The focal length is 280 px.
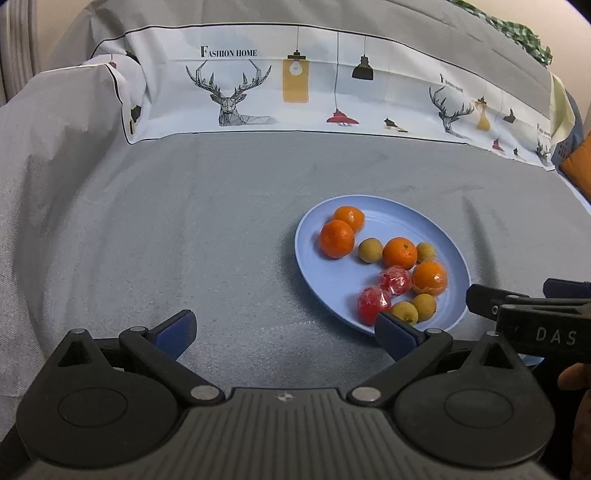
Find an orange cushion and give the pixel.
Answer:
[578, 166]

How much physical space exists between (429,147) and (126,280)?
0.649 m

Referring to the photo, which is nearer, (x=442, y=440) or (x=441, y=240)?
(x=442, y=440)

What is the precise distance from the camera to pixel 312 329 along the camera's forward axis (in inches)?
8.96

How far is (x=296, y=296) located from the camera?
9.88 inches

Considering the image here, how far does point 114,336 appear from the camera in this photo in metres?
0.193

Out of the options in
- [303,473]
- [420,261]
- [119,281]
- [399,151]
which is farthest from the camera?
[399,151]

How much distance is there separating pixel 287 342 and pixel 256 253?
10.3cm

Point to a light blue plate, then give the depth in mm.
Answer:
(399,218), 334 mm

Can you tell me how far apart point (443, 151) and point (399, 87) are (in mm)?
207

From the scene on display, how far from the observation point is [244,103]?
0.552 meters

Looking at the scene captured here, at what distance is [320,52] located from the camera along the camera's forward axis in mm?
524

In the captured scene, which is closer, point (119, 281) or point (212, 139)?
point (119, 281)

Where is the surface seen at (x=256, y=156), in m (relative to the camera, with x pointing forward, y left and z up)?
(0.432, 0.051, 0.149)

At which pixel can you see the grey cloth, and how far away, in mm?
[166, 222], 300 mm

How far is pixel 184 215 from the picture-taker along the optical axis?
31.3 cm

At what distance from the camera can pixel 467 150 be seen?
0.607 m

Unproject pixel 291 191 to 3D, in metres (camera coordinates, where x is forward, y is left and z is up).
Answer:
(0.372, -0.005, 0.077)

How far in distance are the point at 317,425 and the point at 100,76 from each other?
1.654ft

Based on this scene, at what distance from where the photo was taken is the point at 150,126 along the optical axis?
48.9 cm
